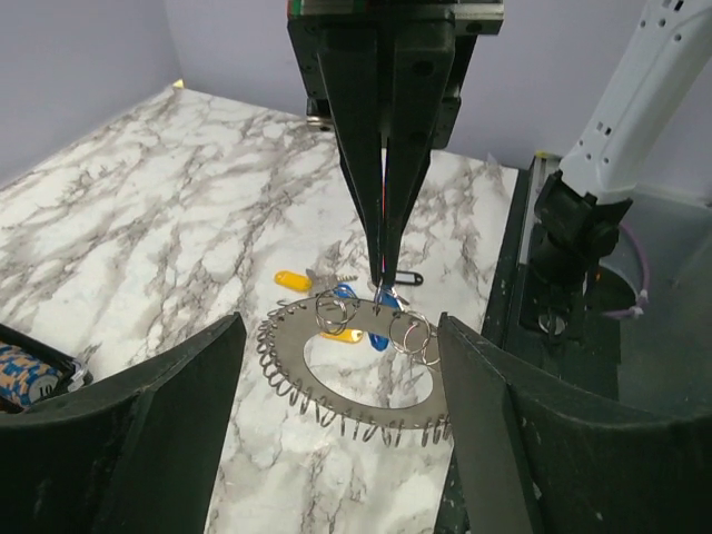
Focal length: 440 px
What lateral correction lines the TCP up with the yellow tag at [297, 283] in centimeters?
6.8 centimeters to the left
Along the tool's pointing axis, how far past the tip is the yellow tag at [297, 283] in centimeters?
24.8 centimeters
